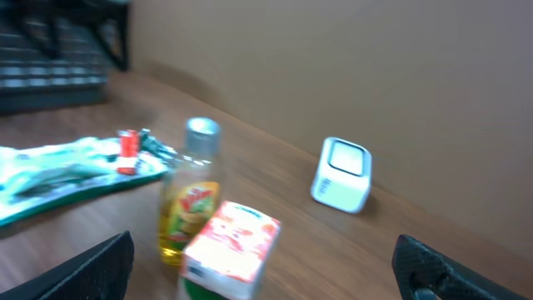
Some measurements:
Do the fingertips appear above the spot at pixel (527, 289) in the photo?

yes

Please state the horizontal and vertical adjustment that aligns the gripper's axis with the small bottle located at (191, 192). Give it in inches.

left by 2.7, down by 2.8

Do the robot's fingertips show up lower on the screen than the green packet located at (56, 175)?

yes

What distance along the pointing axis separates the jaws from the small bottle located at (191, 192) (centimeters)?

14.4

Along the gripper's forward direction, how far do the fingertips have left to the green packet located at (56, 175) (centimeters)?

20.8

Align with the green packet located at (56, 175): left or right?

left

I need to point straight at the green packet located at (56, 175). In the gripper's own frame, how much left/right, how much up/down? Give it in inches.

left by 10.0, down by 3.6

